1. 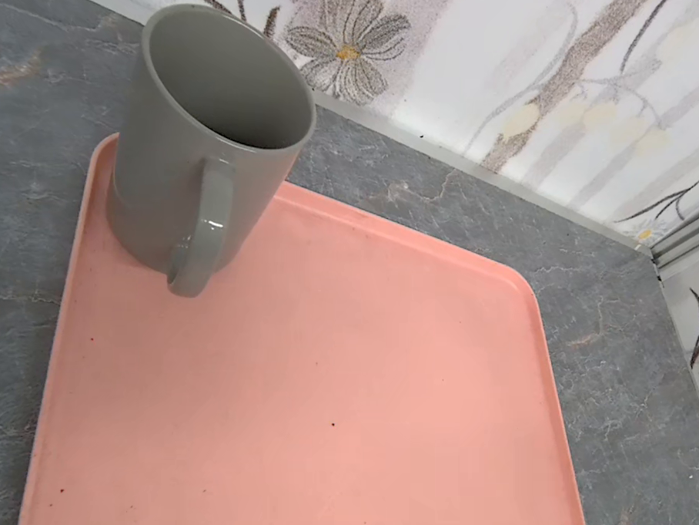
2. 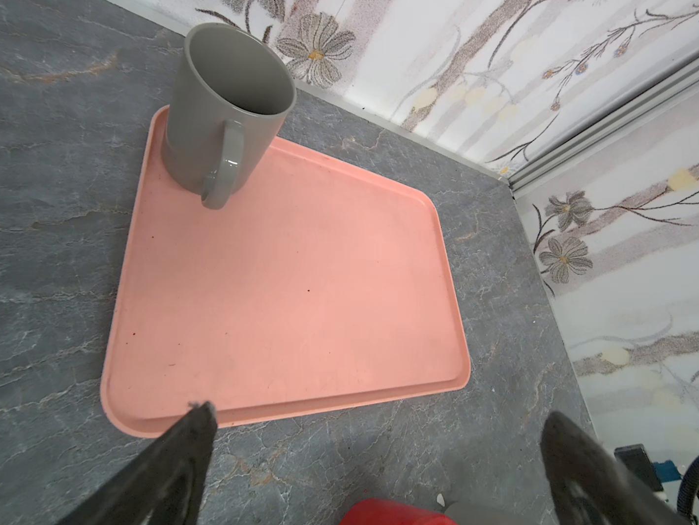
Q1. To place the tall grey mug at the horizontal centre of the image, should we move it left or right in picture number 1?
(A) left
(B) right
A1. B

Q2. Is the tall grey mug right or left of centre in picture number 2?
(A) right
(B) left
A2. B

